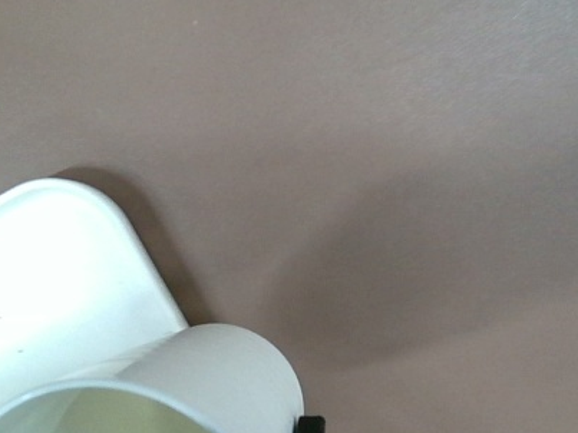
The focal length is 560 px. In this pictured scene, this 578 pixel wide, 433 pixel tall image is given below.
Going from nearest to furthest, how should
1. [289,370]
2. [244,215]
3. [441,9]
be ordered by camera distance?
[289,370] < [441,9] < [244,215]

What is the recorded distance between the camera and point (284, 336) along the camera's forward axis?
9.76 inches

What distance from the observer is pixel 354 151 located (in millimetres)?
231

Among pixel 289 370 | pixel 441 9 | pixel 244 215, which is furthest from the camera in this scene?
pixel 244 215

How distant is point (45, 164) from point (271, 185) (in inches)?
3.86

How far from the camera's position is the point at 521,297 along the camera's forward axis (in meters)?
0.233

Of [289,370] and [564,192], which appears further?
[564,192]

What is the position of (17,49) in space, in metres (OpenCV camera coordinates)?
(-0.111, -0.069, 0.240)

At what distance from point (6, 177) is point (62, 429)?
0.461 ft

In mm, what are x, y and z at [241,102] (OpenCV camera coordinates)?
(-19, -47, 233)

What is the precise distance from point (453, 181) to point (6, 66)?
7.58 inches

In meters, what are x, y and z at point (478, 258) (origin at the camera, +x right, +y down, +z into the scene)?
(0.081, 0.018, 0.233)

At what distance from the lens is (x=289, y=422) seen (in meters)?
0.147

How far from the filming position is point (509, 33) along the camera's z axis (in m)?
0.217

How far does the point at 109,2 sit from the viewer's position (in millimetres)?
232

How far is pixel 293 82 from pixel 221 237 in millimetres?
72

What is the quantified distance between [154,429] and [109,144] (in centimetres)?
12.1

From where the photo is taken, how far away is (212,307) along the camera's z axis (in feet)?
0.818

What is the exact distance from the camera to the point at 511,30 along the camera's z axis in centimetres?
21.7

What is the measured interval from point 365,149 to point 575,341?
0.126 metres

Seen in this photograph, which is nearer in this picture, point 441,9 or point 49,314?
point 441,9

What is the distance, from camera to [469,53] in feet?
0.721

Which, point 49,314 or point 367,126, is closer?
point 367,126
